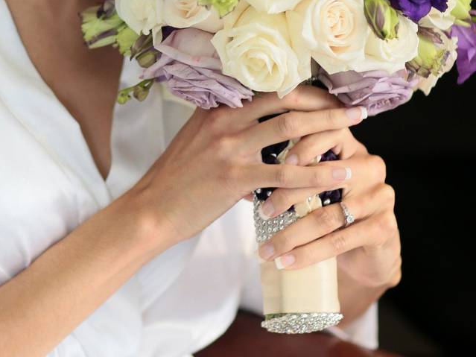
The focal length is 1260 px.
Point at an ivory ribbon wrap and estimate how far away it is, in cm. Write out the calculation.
Position in the image: (302, 279)
Endpoints: (293, 142), (299, 312)
Size in the image = sqrt((299 - 293)^2 + (312 - 142)^2) = 170 px
Actual size ≈ 12.5 cm
Distance from the camera = focal length * actual size / size in the image = 1260 * 12.5 / 170 = 92.6 cm
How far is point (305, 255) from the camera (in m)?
0.919
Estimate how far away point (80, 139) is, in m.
1.008
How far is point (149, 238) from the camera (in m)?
0.957
